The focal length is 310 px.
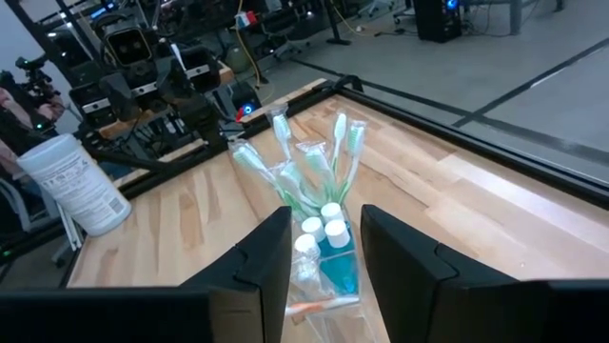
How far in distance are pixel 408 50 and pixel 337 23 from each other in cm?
188.7

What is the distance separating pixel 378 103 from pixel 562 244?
0.46m

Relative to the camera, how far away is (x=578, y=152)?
59.31 inches

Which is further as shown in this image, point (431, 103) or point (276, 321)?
point (431, 103)

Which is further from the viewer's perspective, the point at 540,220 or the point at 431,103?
the point at 431,103

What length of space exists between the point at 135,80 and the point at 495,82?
100.95 inches

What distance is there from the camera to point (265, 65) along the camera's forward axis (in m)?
4.84

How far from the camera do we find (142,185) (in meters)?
0.79

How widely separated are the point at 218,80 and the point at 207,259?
11.07 inches

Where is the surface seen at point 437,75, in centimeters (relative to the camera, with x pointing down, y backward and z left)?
(-82.3, -271.7, -118.4)

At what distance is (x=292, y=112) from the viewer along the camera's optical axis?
860 millimetres

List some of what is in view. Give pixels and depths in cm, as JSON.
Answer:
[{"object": "station", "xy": [319, 242], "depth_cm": 33.1}]

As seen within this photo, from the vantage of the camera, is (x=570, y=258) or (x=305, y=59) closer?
(x=570, y=258)

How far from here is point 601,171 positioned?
4.548 ft

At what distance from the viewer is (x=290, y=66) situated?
455.4 centimetres

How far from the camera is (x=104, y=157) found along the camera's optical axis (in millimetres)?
717

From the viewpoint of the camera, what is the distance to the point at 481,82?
2.37 metres

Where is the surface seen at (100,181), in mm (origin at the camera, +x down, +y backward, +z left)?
(27, -664, 437)
